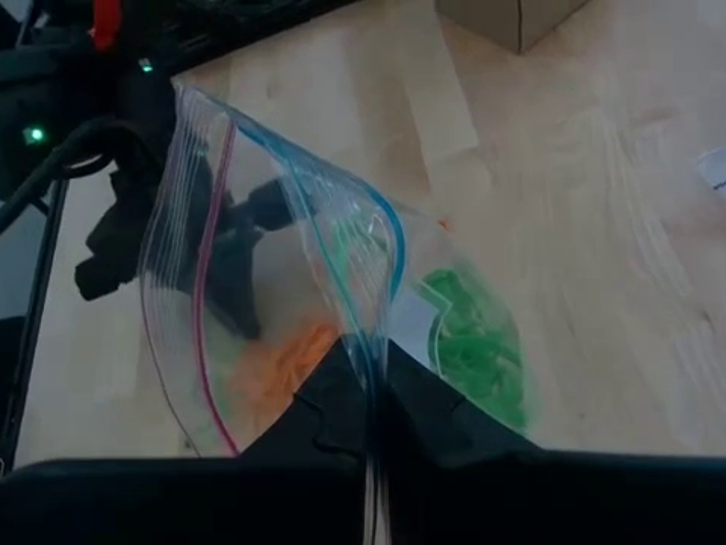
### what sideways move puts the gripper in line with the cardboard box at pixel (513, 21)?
right by 143 millimeters

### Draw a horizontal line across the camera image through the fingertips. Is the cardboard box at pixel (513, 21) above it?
yes

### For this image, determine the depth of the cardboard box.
~373 millimeters

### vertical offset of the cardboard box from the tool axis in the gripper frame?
up by 107 millimeters

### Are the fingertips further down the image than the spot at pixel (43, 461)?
no

